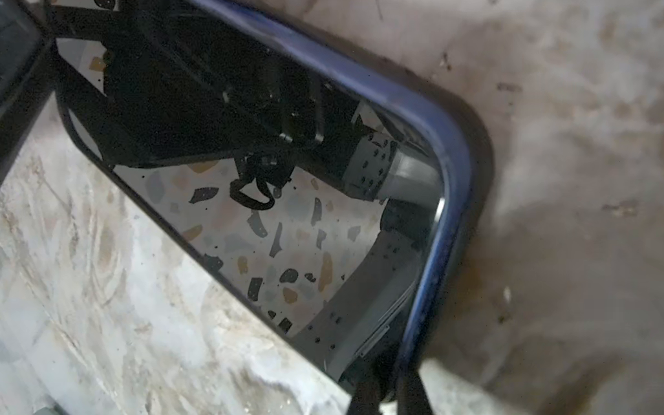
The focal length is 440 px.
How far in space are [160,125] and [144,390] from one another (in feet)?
0.475

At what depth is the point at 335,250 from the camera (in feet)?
0.338

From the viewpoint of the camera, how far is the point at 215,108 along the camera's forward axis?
11.2cm

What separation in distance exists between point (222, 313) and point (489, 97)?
0.118m

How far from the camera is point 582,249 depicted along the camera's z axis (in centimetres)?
7.3

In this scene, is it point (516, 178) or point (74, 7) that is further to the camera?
point (74, 7)

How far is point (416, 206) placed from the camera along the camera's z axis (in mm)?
84

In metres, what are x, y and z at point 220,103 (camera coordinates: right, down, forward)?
(-0.027, -0.025, 0.111)

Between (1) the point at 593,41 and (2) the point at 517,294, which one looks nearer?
(1) the point at 593,41

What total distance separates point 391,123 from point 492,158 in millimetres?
20

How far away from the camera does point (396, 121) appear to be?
80 millimetres

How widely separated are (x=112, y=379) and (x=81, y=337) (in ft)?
0.095

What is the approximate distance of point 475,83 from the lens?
0.075 m

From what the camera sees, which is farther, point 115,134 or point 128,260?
point 128,260

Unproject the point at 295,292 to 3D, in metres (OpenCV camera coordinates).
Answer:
(-0.008, 0.019, 0.116)

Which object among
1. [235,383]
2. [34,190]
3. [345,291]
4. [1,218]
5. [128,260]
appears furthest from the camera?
[1,218]

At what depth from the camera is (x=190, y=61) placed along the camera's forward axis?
112 millimetres

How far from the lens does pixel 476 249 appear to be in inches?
3.43

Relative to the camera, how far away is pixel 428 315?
0.090 m

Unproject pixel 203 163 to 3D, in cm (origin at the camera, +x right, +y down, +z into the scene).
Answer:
(-3.4, -1.2, 12.3)

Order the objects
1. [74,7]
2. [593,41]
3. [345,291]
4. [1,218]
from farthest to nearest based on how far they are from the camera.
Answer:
[1,218]
[74,7]
[345,291]
[593,41]

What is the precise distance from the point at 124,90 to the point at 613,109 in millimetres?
128

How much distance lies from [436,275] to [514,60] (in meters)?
0.041
